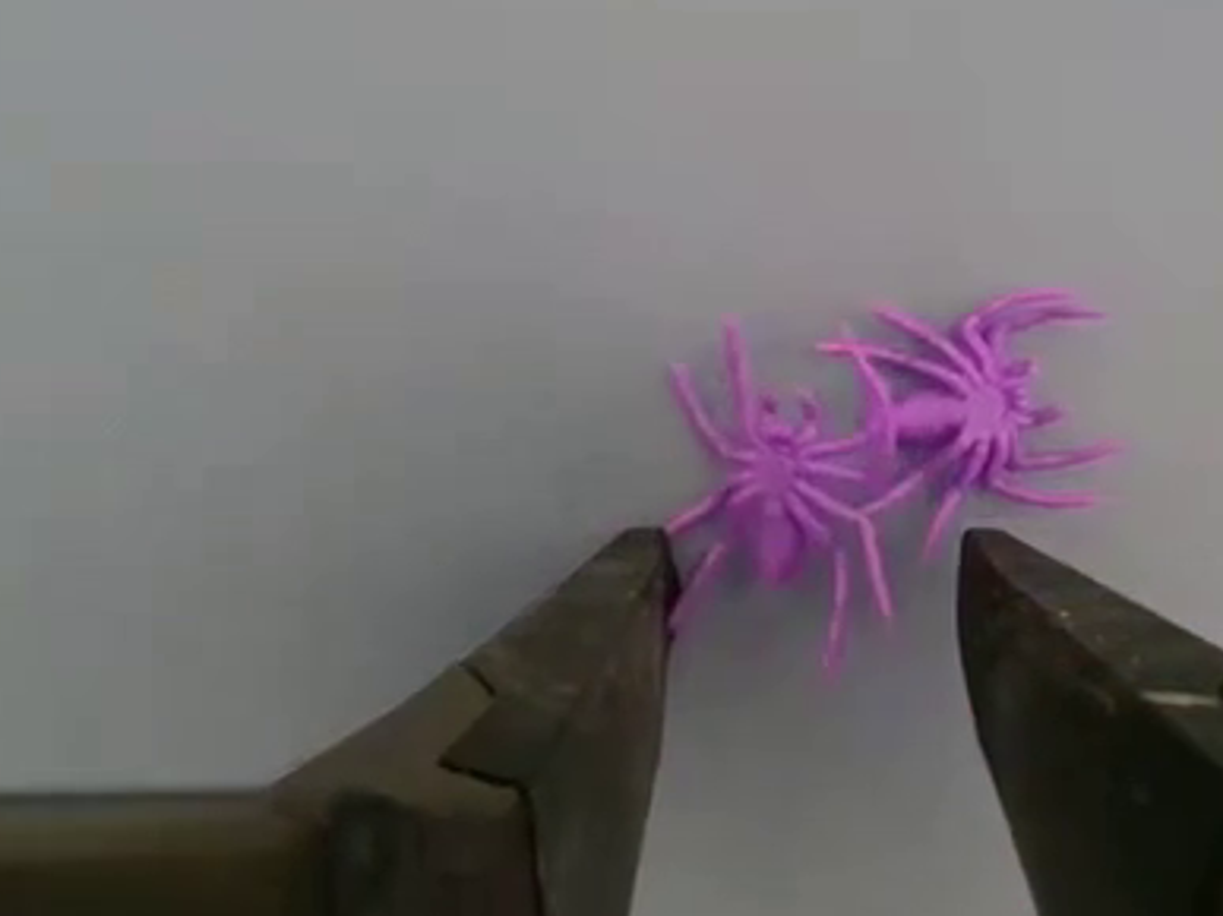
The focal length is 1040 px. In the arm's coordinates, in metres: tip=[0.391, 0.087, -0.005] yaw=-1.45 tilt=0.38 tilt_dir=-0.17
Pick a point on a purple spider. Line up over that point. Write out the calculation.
Purple spider: pixel (775, 510)
Spot straight below the gripper: (810, 601)
Offset right in the image ≈ -0.004 m
Offset up in the image ≈ 0.010 m
Image right, in the arm's axes = (cos(yaw), sin(yaw)) = (cos(-1.45), sin(-1.45)) = (0.121, -0.993)
Image up, in the arm's axes = (-sin(yaw), cos(yaw)) = (0.993, 0.121)
Move = offset right × image right + offset up × image up = -0.004 × (0.121, -0.993) + 0.010 × (0.993, 0.121) = (0.009, 0.005) m
New position = tip + move = (0.391, 0.087) + (0.009, 0.005) = (0.400, 0.092) m
Distance to move = √(0.009² + 0.005²) = 0.010 m
Lined up to begin with (within 0.02 m)? 0.010 < 0.02, so yes
